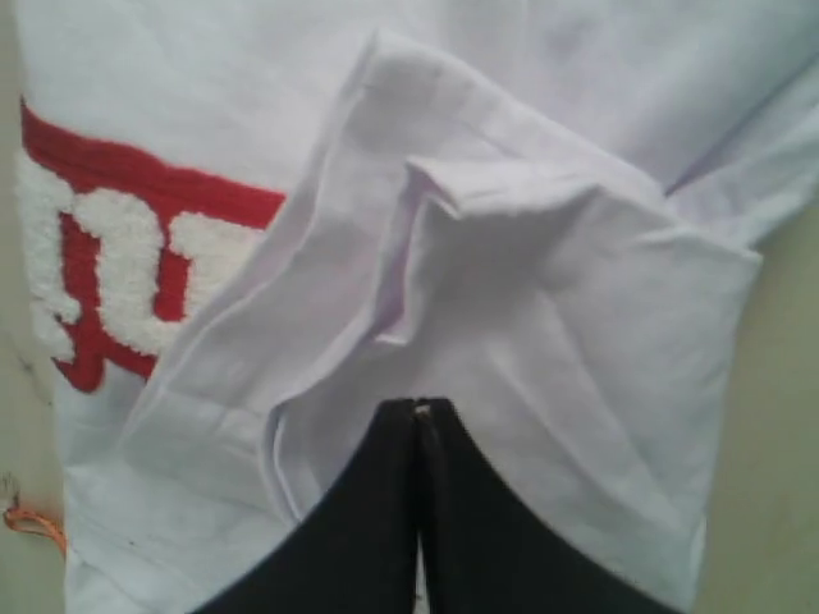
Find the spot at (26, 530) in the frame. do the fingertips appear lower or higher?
Higher

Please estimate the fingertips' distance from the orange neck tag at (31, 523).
Around 26 centimetres

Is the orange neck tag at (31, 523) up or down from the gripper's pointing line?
Down

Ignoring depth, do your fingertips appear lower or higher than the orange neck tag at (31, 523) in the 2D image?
Higher

